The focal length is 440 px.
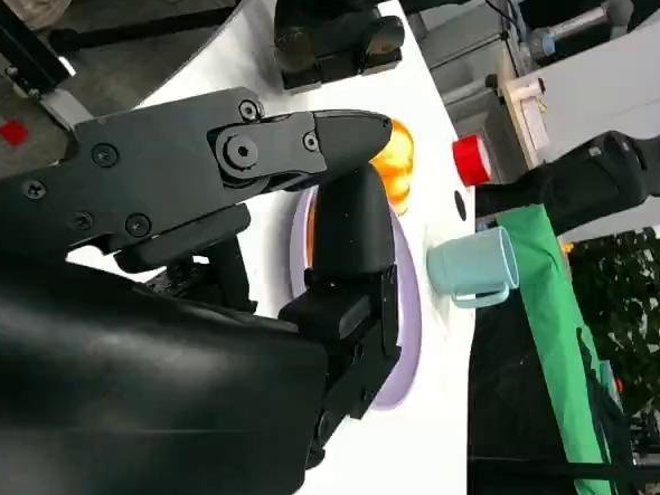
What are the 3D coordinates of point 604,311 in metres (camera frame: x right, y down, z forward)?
(2.303, 0.536, 3.627)

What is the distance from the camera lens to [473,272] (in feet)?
1.732

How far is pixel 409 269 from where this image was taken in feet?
1.451

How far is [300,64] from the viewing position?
12.10 inches

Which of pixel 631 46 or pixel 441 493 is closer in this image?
pixel 441 493

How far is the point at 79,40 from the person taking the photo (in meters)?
1.000

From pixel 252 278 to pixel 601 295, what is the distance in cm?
411.7

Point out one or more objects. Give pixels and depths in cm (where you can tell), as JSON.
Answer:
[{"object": "cup", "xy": [474, 265], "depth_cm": 52.7}, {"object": "bread", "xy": [397, 159], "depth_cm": 44.6}, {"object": "plate", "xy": [405, 315]}]

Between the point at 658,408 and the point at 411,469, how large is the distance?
4.258 meters

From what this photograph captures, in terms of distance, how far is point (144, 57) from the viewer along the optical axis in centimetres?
118.4

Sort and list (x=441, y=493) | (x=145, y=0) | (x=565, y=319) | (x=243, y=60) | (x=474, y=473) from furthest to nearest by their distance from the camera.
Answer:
(x=145, y=0) > (x=565, y=319) > (x=474, y=473) > (x=441, y=493) > (x=243, y=60)

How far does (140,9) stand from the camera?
119.1 centimetres

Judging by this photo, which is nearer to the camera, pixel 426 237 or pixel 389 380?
pixel 389 380

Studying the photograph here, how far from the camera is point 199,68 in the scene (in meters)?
0.284

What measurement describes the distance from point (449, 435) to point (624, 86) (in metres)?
1.873

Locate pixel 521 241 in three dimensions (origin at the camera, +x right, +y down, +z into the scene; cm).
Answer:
(47.8, -1.4, 108.7)

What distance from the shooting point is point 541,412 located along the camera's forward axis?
81.0cm

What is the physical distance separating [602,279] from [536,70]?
246.7 centimetres
